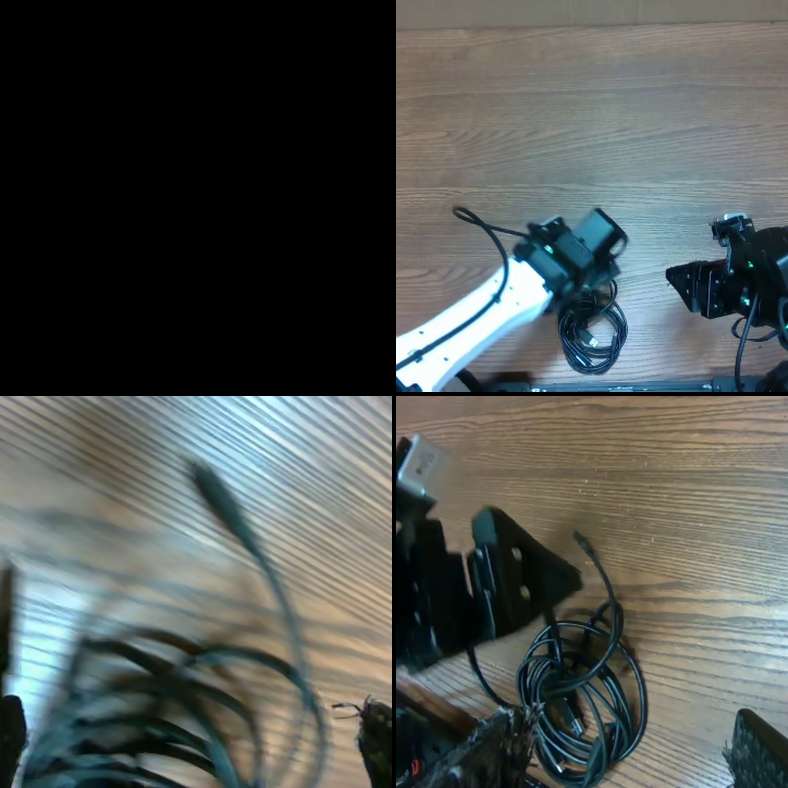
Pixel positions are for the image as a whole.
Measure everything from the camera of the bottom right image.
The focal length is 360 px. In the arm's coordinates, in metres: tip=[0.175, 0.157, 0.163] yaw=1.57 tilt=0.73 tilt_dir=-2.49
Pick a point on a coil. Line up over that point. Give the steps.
Coil: at (583, 717)
Where the gripper would land: (758, 674)
Gap right in the image ≈ -0.150 m
Gap up in the image ≈ -0.045 m
Image right, in the arm's axes = (cos(yaw), sin(yaw)) = (cos(1.57), sin(1.57)) = (0.001, 1.000)
Image up, in the arm's axes = (-sin(yaw), cos(yaw)) = (-1.000, 0.001)
Move = gap right × image right + gap up × image up = -0.150 × (0.001, 1.000) + (-0.045) × (-1.000, 0.001) = (0.045, -0.150) m
New position = tip + move = (0.175, 0.157) + (0.045, -0.150) = (0.220, 0.007) m
Length of the move = √(0.045² + (-0.150)²) = 0.157 m
Lined up before moving (within 0.02 m)? 0.157 ≥ 0.02, so no
